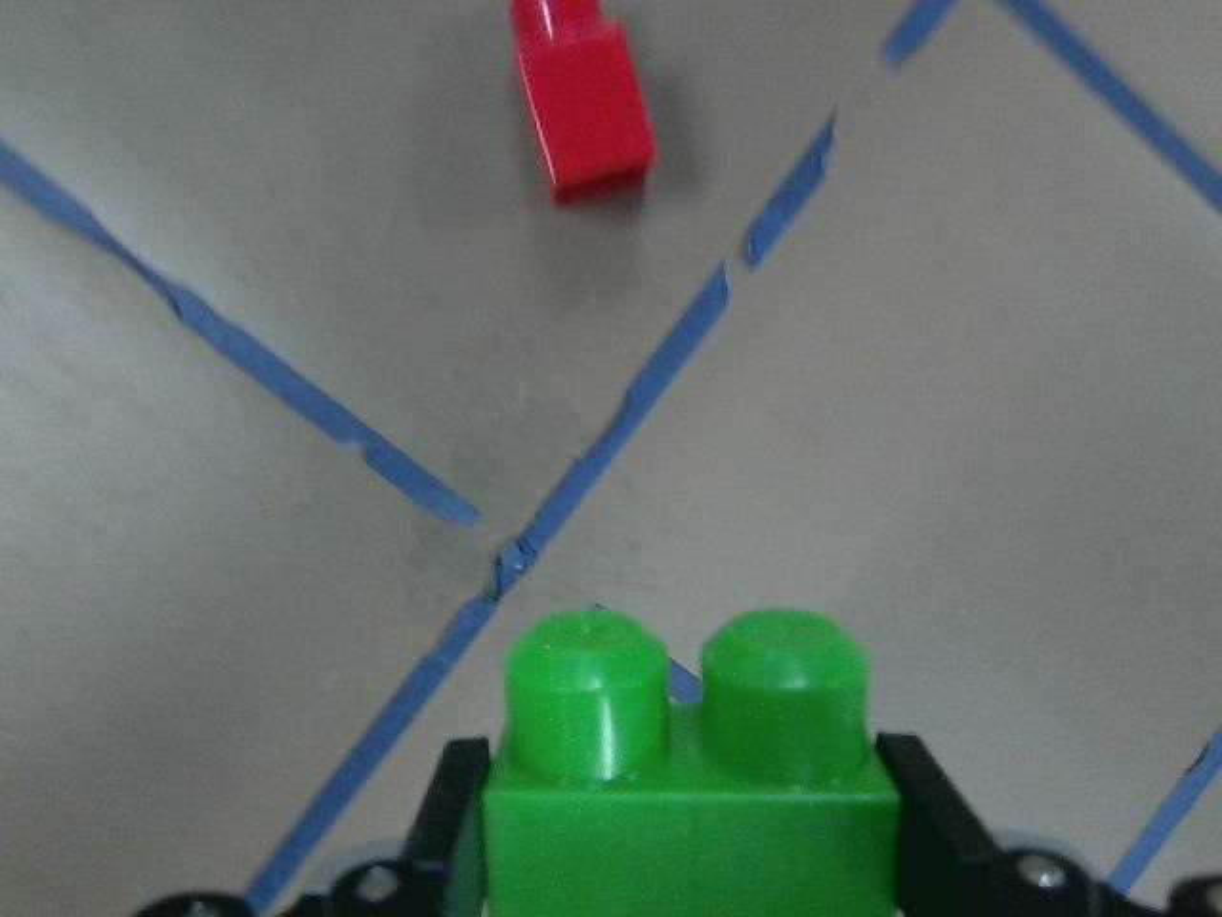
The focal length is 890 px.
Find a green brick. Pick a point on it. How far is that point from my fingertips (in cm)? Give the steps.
Where the fingertips would meet: pixel (680, 780), depth ≈ 16.0 cm
Green brick: pixel (745, 803), depth ≈ 13.1 cm
Ahead = object depth - fingertip depth = 13.1 - 16.0 = -2.9 cm
Right of the fingertips ≈ 0.7 cm
Down from the fingertips ≈ -0.7 cm
Straight-line distance = √(ahead² + right² + down²) = √((-2.9)² + 0.7² + (-0.7)²) = 3.1 cm
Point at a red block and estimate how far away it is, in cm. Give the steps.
Position in the image: (575, 58)
Opposite edges: (530, 104), (635, 76)
Apparent span = √((635 - 530)² + (104 - 76)²) = 109 px
True span ≈ 3.0 cm
Distance from the camera = focal length · true span / apparent span = 890 · 3.0 / 109 = 24.5 cm
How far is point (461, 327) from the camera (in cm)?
27.8
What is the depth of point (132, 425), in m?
0.273
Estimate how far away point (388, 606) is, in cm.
28.4
